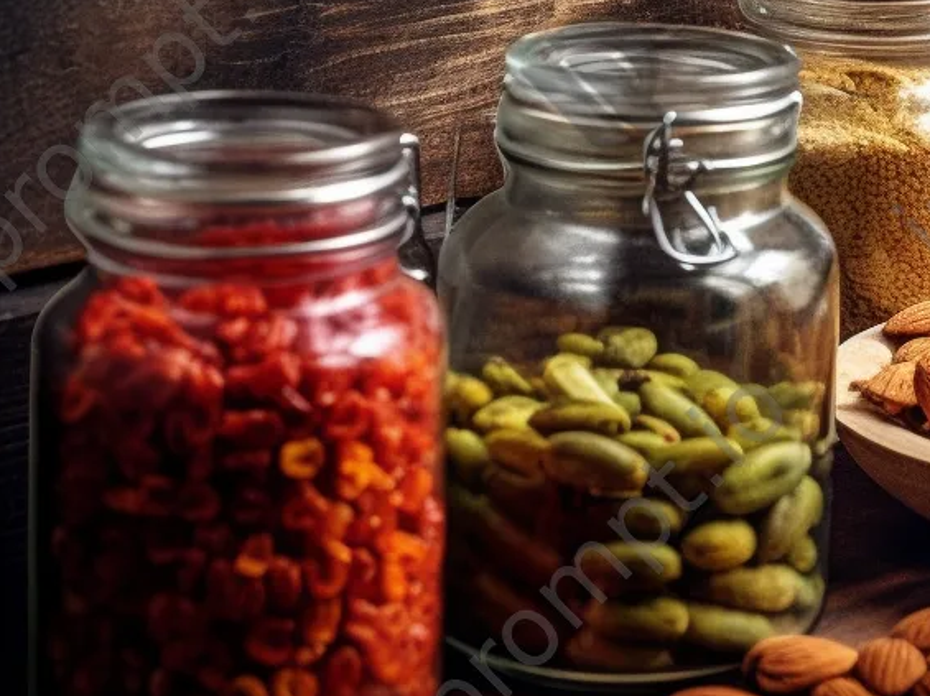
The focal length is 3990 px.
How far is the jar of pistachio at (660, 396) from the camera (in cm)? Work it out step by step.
Endpoints: (636, 22), (636, 687)
Actual size ≈ 15.1 cm
Apparent size = 687 − 22 = 665 px
Depth = focal length × actual size ÷ apparent size = 3990 × 15.1 ÷ 665 = 90.6 cm
